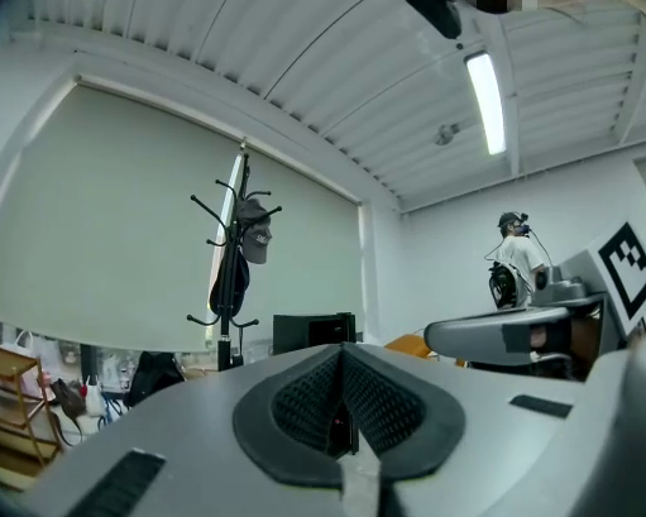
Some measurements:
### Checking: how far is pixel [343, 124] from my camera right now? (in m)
1.77 m.

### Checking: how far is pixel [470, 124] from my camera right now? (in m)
1.45 m.

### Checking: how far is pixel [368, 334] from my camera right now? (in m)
2.29 m.

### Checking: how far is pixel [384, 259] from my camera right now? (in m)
2.56 m.

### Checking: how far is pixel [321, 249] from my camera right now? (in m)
2.09 m.

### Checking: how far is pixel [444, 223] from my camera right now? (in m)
2.67 m.

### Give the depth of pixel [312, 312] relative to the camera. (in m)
1.85 m.

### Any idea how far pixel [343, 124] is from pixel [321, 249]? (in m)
1.38 m.

